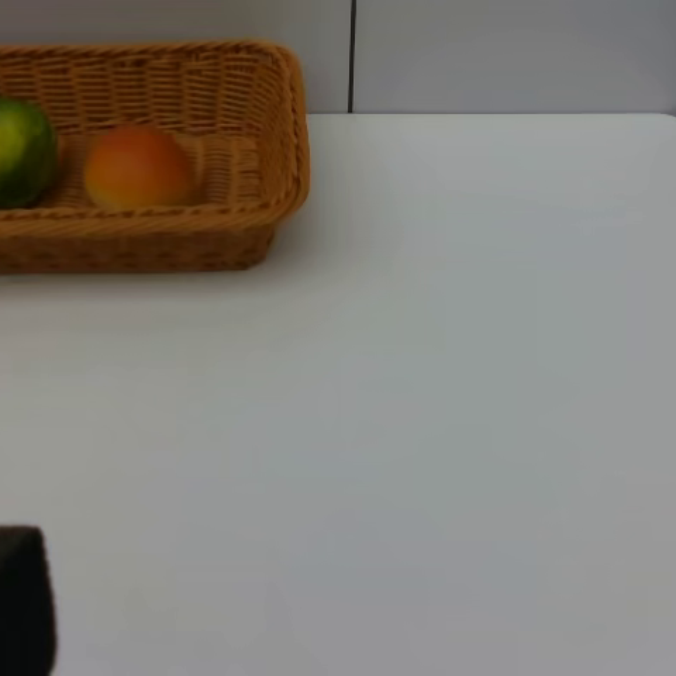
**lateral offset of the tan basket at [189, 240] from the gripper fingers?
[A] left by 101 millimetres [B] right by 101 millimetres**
A

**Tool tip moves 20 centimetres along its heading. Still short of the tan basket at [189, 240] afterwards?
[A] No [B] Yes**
B

